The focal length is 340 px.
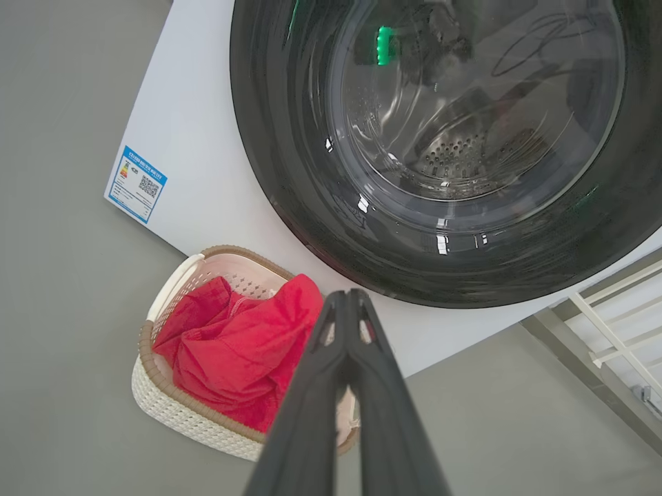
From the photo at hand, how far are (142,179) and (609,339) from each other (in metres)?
1.817

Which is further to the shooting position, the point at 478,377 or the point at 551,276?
the point at 478,377

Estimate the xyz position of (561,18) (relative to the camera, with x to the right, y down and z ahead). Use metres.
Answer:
(0.201, -0.201, 0.269)

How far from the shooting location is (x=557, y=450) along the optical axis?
0.964 metres

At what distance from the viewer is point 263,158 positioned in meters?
0.384

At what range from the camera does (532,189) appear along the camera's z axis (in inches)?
14.63

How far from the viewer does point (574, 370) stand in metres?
1.385

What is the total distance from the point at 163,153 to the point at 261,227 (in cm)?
15.6

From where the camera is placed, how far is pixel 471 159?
0.379 meters

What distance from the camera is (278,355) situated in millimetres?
408

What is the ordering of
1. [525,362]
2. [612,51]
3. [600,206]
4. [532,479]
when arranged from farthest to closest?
[525,362], [532,479], [600,206], [612,51]

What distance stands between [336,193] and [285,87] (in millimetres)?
127

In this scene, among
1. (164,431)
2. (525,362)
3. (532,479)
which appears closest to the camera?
(164,431)

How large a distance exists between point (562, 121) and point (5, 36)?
865 millimetres

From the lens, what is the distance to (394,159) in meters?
0.400

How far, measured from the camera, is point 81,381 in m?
0.399

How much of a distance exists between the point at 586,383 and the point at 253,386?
63.67 inches

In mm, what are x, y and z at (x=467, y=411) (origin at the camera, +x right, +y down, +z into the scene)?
(329, 395, 802)

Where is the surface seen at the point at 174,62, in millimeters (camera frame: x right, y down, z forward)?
(-173, -207, 379)

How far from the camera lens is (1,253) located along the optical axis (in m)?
0.419

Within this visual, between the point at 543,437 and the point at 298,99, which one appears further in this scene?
the point at 543,437

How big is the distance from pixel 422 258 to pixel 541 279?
14.2cm

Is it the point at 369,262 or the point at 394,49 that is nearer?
the point at 394,49
